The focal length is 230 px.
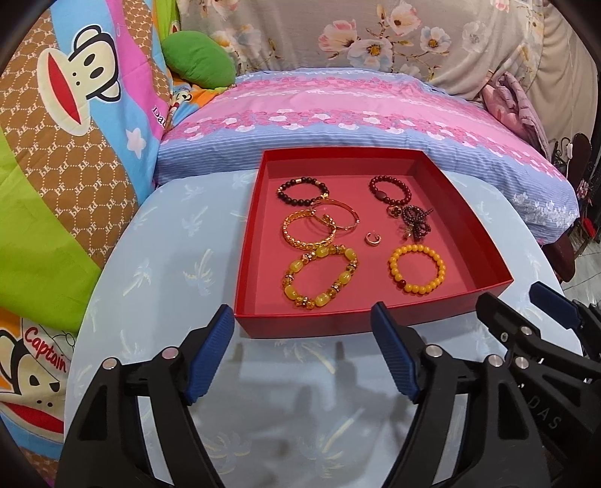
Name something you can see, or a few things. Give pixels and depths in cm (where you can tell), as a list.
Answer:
- shallow red cardboard tray (248, 240): 20.2 cm
- small gold hoop earring (373, 238)
- round pale-blue palm-print desk (180, 240): 26.4 cm

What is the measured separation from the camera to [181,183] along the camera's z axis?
35.7 centimetres

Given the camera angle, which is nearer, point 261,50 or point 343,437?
point 343,437

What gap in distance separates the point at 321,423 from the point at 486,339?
174 mm

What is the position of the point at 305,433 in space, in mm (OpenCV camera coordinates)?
(4, 141, 129)

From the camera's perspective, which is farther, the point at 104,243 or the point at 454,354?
the point at 104,243

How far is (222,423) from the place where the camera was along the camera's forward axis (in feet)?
0.437

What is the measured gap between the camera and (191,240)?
26.4cm

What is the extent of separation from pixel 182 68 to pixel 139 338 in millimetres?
817

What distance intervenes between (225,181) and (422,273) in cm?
30.9

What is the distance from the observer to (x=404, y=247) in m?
0.232

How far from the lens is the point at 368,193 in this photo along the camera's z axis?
0.307 m

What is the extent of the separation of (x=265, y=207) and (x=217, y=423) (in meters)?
0.248

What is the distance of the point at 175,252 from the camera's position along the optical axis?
25.0 cm

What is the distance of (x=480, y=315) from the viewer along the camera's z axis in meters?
0.107

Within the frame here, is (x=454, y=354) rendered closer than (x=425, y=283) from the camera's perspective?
Yes

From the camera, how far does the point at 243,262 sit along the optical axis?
7.07 inches

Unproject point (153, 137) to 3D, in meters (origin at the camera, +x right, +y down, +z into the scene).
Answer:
(-0.302, -0.218, 0.367)
